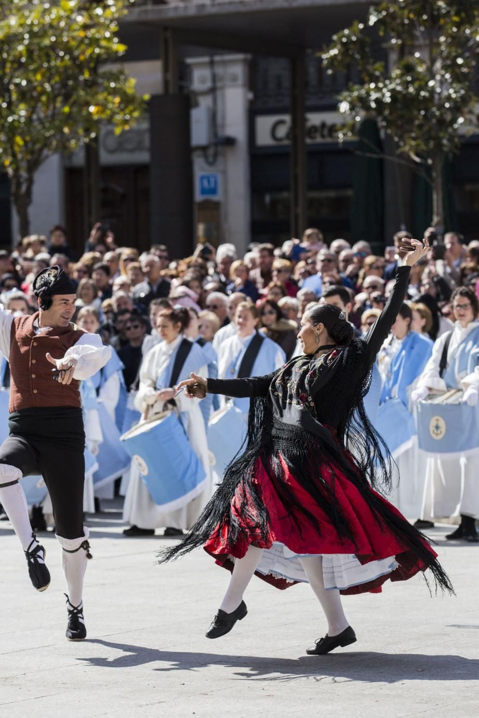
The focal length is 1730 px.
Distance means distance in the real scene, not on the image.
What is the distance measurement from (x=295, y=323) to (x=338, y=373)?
270 inches

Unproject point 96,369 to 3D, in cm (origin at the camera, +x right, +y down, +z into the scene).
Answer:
(-66, 5, 795)

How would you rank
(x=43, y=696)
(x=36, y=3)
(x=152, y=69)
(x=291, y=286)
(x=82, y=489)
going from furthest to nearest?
(x=152, y=69) > (x=36, y=3) > (x=291, y=286) > (x=82, y=489) > (x=43, y=696)

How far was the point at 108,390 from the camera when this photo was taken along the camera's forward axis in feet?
48.4

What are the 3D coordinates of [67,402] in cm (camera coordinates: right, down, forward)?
(-80, 20, 807)

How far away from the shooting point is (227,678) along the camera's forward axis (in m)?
6.91

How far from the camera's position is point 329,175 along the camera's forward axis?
111ft

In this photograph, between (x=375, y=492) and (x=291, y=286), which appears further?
(x=291, y=286)

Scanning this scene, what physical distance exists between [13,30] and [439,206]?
618cm

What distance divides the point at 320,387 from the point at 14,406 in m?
1.56

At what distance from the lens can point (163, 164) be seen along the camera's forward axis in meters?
23.7

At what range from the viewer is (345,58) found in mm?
20928

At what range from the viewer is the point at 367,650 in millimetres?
7556

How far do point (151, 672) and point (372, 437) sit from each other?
4.87 ft

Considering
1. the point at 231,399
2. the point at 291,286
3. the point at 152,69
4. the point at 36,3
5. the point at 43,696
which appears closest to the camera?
the point at 43,696

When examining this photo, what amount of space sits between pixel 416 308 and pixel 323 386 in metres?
5.81

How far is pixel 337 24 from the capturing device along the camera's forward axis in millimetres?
23651

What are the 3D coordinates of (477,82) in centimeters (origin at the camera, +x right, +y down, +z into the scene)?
(419, -487, 3056)

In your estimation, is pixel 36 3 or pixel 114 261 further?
pixel 36 3

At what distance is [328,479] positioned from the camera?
7278 millimetres

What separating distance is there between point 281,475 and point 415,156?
45.9 ft

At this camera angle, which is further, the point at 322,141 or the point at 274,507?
the point at 322,141

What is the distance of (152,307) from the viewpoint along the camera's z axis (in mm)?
13953
